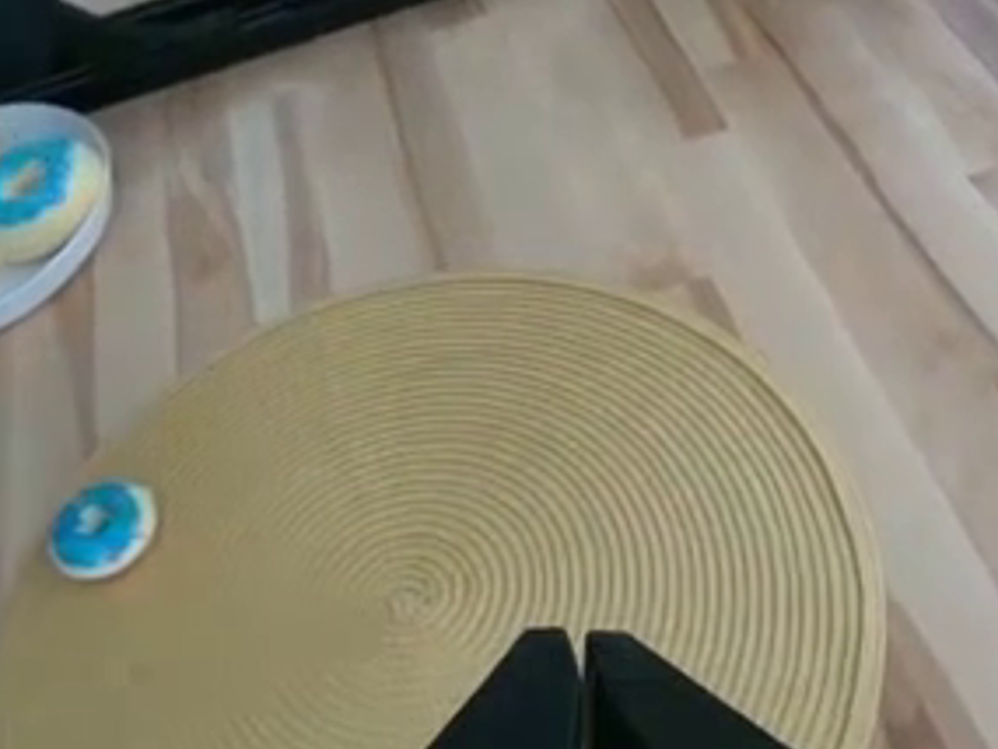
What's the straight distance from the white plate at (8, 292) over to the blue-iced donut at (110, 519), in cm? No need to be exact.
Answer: 19
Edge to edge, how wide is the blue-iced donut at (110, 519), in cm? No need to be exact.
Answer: 5
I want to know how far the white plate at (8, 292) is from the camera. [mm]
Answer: 618
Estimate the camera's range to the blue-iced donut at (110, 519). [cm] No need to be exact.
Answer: 50
